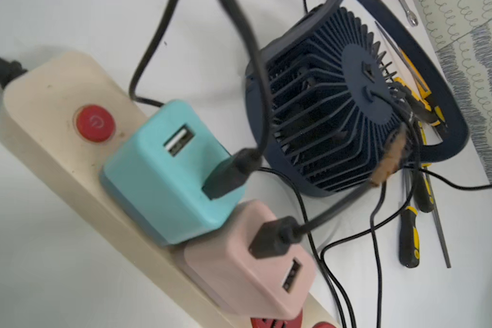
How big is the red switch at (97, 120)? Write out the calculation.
Real size ≈ 1.6 cm
Opposite edges: (82, 136), (107, 111)
Apparent size = √((107 - 82)² + (136 - 111)²) = 35 px
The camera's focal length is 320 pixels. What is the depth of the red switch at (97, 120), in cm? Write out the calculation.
Depth = focal length · real size / apparent size = 320 · 1.6 / 35 = 14.6 cm
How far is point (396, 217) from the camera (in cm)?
33.9
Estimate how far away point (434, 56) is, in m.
0.579
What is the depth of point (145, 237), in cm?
14.2
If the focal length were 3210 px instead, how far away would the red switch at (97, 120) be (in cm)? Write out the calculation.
Depth = focal length · real size / apparent size = 3210 · 1.6 / 35 = 146.7 cm
